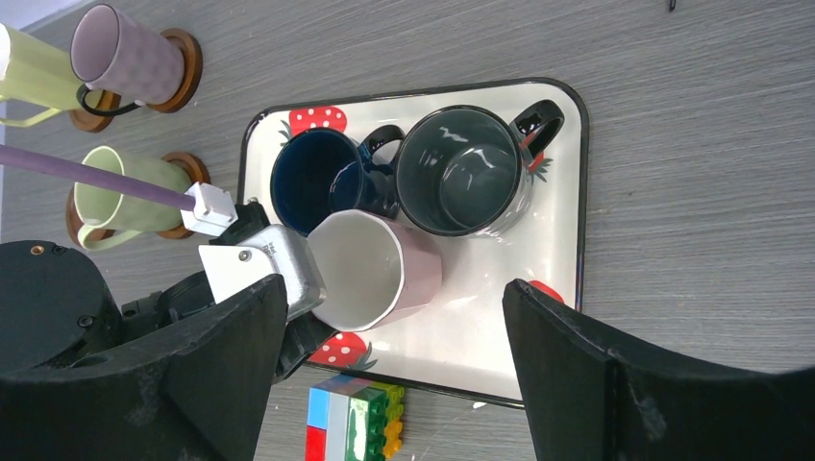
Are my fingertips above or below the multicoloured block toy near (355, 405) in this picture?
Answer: above
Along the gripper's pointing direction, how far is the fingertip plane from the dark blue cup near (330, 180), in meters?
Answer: around 0.217 m
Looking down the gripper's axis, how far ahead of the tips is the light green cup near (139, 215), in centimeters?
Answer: around 22.0 cm
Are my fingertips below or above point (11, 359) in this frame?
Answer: above
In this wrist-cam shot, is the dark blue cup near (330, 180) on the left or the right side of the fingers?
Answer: left
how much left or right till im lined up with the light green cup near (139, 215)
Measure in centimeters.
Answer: 27.9 cm left
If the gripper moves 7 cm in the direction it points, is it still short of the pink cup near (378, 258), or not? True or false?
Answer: true
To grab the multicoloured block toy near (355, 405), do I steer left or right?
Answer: left
